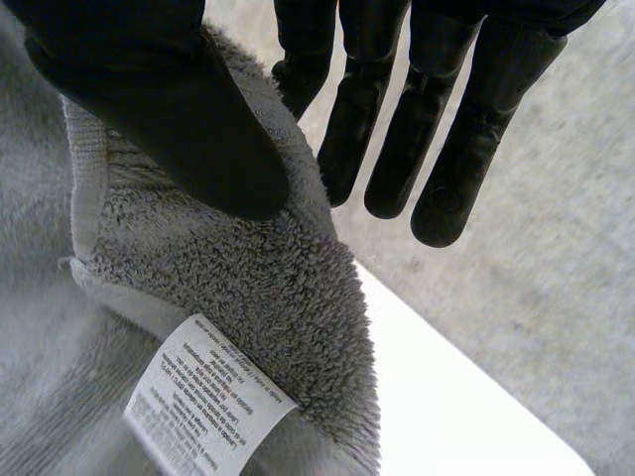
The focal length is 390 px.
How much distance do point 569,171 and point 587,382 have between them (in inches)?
13.54

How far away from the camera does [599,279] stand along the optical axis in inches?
23.72

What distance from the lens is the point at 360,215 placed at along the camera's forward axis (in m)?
0.78

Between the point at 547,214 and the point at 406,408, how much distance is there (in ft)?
1.25

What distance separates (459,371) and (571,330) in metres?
0.19

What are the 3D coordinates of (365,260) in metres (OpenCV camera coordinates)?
(0.104, 0.051, 0.789)

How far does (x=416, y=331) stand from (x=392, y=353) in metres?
0.12

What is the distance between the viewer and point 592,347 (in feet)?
2.03

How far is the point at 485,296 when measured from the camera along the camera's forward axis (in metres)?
0.69

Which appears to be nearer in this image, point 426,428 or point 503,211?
point 426,428

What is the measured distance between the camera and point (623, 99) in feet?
1.83

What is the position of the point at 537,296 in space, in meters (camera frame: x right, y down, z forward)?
(0.372, 0.102, 0.647)

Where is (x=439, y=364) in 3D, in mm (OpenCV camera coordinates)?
(208, 216, 647)

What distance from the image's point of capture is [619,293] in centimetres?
59.2

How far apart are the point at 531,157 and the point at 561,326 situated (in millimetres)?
282

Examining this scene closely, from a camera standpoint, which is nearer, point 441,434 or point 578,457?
point 441,434

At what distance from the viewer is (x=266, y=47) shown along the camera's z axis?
831mm

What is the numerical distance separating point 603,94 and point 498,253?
0.918ft

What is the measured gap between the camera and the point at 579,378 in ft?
2.08

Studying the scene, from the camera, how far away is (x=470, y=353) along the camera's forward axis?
2.336 ft
